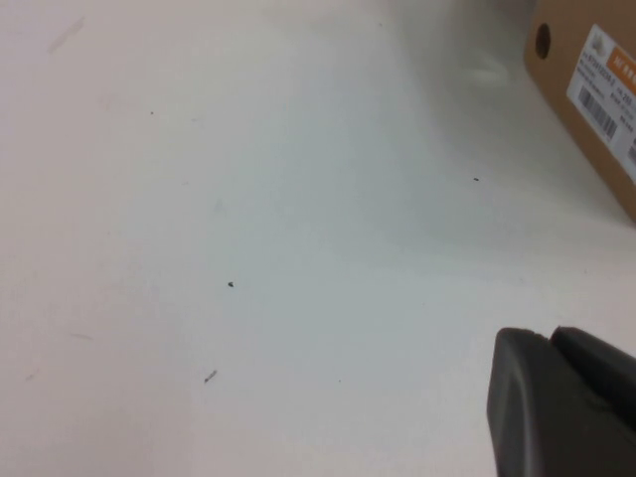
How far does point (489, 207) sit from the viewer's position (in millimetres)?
345

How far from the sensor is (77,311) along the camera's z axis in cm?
26.1

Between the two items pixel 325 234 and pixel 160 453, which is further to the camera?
pixel 325 234

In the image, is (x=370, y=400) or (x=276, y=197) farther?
(x=276, y=197)

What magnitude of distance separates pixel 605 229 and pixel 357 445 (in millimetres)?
204

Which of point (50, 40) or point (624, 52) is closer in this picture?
point (624, 52)

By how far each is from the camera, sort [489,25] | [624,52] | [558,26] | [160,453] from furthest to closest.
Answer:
1. [489,25]
2. [558,26]
3. [624,52]
4. [160,453]

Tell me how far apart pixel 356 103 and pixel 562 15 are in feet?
0.514

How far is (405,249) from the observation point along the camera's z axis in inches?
12.25

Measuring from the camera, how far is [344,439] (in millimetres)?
228

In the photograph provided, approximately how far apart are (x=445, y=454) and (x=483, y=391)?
0.036 metres

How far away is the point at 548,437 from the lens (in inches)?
2.80

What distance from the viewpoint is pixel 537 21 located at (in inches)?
18.08

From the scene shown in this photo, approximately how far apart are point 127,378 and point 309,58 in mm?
307

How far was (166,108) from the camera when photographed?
38.8cm

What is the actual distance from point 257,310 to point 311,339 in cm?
2.8

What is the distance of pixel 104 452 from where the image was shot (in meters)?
0.216

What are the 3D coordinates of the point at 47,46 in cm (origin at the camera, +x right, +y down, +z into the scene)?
(-19.0, -14.6, 43.2)

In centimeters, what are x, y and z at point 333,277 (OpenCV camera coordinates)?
(0.9, 1.3, 29.1)

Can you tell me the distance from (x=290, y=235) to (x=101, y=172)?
113 millimetres

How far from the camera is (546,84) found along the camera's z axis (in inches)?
17.55

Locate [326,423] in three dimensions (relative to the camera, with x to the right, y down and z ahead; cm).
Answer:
(0.5, 6.6, 23.2)

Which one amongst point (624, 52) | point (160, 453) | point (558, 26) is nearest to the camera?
point (160, 453)
